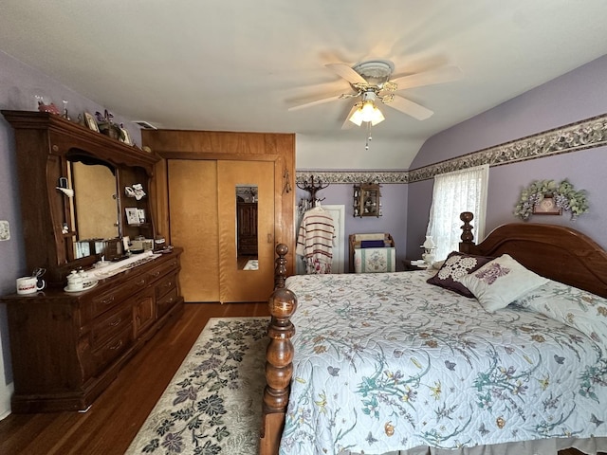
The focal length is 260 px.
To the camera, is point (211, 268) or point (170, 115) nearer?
point (170, 115)

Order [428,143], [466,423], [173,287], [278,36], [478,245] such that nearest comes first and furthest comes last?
1. [466,423]
2. [278,36]
3. [478,245]
4. [173,287]
5. [428,143]

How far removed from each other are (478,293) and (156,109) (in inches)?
139

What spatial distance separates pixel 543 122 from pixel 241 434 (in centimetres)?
327

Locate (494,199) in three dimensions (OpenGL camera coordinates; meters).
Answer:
(1.96, 0.29, -2.62)

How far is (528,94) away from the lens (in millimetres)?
2236

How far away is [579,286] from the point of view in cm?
182

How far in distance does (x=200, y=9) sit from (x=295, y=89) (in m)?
1.02

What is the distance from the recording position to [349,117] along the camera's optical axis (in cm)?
213

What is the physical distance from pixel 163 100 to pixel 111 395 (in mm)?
2582

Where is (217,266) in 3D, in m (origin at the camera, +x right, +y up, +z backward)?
(-1.24, -0.57, -3.69)

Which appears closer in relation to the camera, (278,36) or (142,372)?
(278,36)

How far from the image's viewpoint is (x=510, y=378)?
4.24 feet

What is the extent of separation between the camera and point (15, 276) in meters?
1.80

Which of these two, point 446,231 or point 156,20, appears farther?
point 446,231

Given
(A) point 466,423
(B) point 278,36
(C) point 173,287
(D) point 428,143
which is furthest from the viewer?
(D) point 428,143

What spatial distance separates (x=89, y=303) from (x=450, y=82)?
3.29 m

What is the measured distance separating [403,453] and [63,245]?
8.51ft

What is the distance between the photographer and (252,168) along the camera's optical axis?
11.8 feet

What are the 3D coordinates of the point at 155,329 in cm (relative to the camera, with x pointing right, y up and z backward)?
(-159, -109, -273)

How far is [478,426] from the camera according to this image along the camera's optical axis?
1280 mm

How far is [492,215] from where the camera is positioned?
2643 mm

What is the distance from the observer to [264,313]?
11.1 ft
